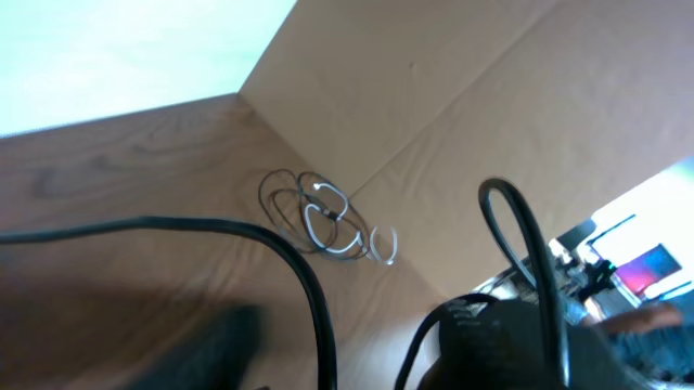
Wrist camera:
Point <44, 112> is 4 cm above the table.
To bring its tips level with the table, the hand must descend 39 cm.
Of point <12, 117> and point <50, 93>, point <50, 93> is higher.
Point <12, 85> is 9 cm above the table.
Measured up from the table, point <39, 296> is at 0 cm.
